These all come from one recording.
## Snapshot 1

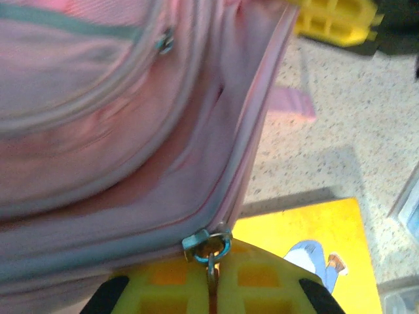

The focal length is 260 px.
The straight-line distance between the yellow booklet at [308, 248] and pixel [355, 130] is fourteen centimetres.
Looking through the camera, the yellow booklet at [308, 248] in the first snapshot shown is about twenty-one centimetres away.
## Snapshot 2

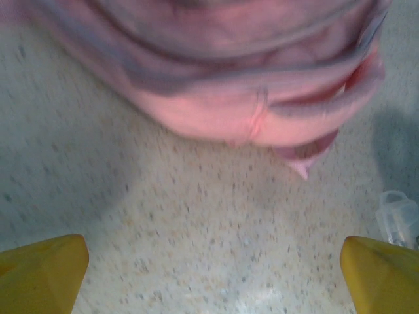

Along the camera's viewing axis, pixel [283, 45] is eighteen centimetres out.
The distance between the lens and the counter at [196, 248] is nineteen centimetres.
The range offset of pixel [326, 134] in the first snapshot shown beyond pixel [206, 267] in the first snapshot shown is nineteen centimetres.
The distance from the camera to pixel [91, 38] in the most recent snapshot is sixteen centimetres.
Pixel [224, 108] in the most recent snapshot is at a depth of seventeen centimetres.
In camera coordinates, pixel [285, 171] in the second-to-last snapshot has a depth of twenty-four centimetres.
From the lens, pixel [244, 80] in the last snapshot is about sixteen centimetres away.
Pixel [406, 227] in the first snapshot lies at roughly twenty-seven centimetres from the camera.
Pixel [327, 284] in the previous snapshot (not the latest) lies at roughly twenty-one centimetres from the camera.
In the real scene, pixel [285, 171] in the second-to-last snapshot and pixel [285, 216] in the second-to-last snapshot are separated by five centimetres, point to point.
